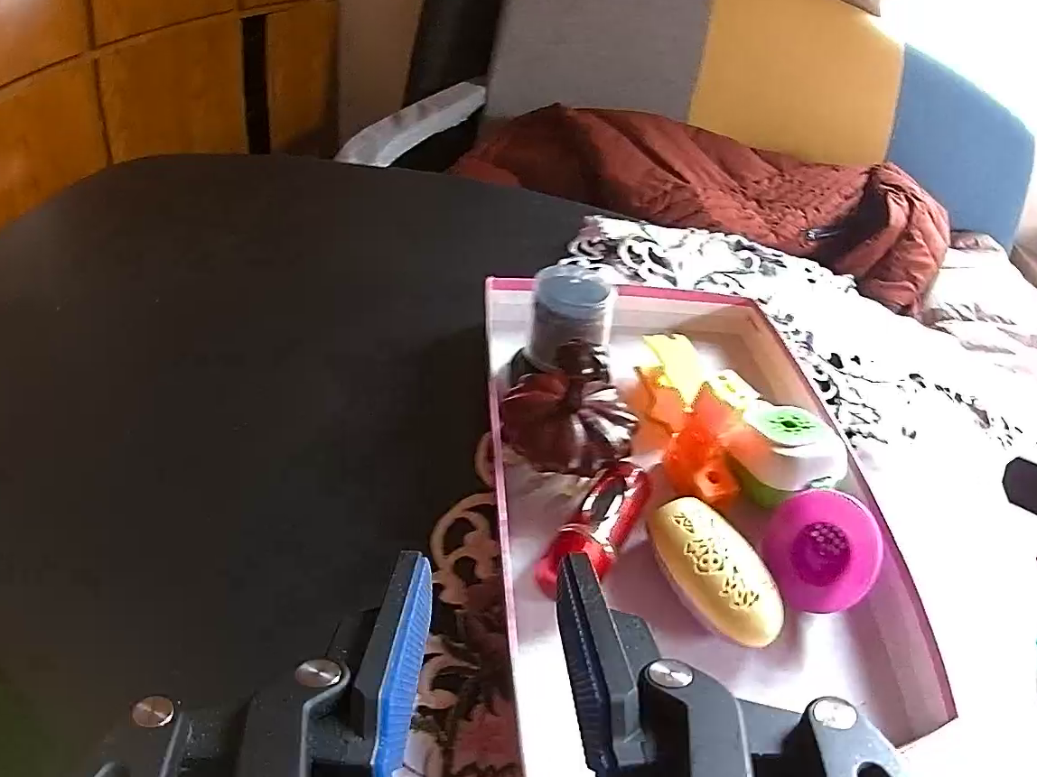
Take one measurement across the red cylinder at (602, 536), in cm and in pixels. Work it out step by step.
True size ≈ 2.4 cm
Edges: (572, 516), (620, 549)
Apparent size = √((620 - 572)² + (549 - 516)²) = 58 px
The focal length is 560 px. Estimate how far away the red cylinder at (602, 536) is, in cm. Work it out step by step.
Depth = focal length × true size / apparent size = 560 × 2.4 / 58 = 23.2 cm
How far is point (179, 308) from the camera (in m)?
0.351
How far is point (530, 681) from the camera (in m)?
0.194
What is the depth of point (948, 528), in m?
0.264
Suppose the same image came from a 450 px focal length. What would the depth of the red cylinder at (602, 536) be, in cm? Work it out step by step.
Depth = focal length × true size / apparent size = 450 × 2.4 / 58 = 18.6 cm
